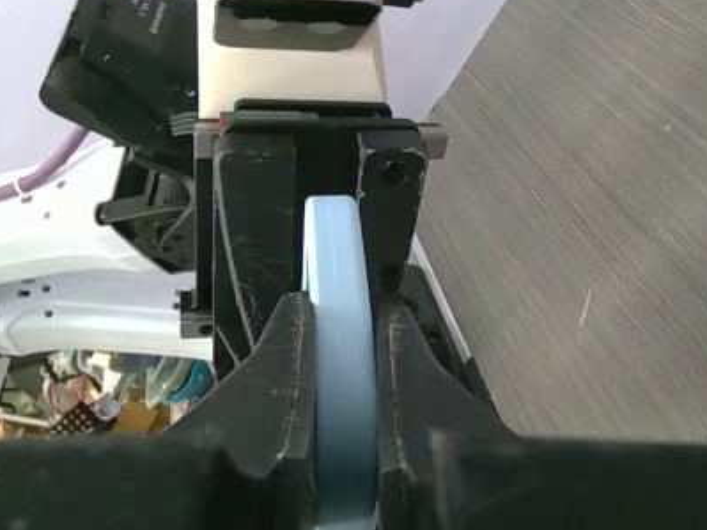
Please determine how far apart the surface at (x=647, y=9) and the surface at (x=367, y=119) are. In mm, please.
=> 360 mm
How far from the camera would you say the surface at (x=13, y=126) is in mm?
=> 678 mm
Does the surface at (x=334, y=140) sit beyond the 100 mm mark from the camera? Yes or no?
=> Yes
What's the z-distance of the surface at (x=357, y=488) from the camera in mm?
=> 107 mm
